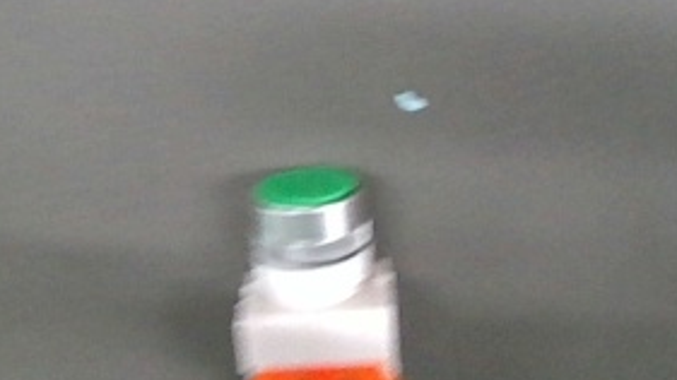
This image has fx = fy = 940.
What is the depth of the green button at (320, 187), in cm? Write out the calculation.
Physical span ≈ 2.6 cm
Opposite edges: (256, 187), (360, 187)
Span in the image = 360 - 256 = 104 px
Depth = focal length * physical span / span in the image = 940 * 2.6 / 104 = 23.5 cm
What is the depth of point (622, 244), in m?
0.246
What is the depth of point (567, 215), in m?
0.244
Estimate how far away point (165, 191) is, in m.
0.244
